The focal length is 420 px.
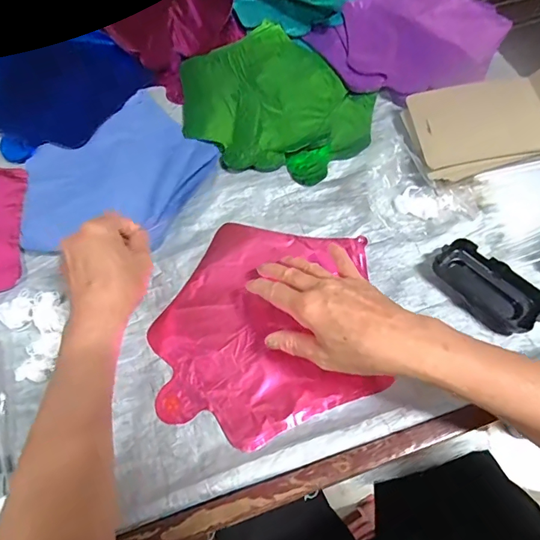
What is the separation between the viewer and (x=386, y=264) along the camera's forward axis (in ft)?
1.539

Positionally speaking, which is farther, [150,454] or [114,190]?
[114,190]

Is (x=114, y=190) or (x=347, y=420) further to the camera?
(x=114, y=190)

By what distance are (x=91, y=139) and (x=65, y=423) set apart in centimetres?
39.1

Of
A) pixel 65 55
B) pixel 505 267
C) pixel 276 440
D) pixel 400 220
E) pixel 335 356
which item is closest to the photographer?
pixel 335 356

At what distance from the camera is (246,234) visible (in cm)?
49.1

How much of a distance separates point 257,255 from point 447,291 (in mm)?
209

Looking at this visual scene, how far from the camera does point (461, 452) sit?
20.92 inches

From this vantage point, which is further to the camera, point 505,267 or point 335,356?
point 505,267

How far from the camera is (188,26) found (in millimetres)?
652

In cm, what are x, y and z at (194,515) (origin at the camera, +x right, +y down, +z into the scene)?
(-6.3, 20.5, 35.2)

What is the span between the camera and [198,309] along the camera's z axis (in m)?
0.446

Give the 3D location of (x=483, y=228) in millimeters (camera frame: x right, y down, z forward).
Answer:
(247, -48, 485)

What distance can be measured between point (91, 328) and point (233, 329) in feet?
0.481

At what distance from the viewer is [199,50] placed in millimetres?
637

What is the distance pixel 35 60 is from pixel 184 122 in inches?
9.65

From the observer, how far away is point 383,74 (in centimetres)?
59.3

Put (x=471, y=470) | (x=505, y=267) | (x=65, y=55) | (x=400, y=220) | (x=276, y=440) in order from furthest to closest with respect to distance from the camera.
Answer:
(x=65, y=55) > (x=471, y=470) > (x=400, y=220) > (x=505, y=267) > (x=276, y=440)

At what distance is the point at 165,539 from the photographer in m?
0.342

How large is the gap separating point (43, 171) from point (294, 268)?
35.0cm

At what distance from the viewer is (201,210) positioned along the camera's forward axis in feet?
1.658

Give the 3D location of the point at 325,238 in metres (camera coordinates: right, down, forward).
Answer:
(0.064, -0.036, 0.485)

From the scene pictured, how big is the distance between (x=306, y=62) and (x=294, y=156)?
17.1 cm
